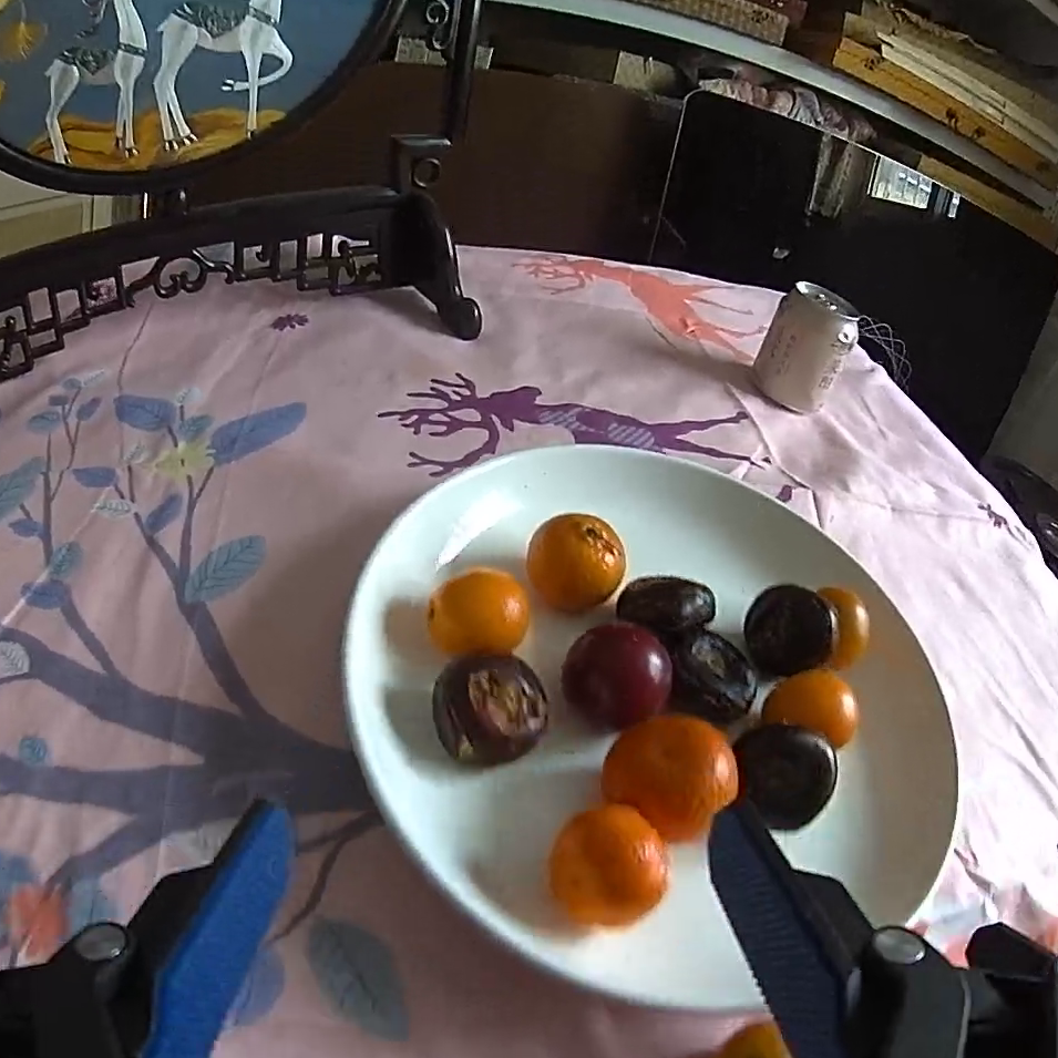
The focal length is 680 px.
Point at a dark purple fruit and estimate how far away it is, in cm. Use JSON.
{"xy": [488, 701], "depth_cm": 22.6}
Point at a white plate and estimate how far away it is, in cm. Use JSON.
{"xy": [482, 832], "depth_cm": 21.6}
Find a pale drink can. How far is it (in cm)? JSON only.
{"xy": [814, 327], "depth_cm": 41.5}
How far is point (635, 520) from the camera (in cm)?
32.1
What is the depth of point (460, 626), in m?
0.241
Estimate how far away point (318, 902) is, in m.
0.201
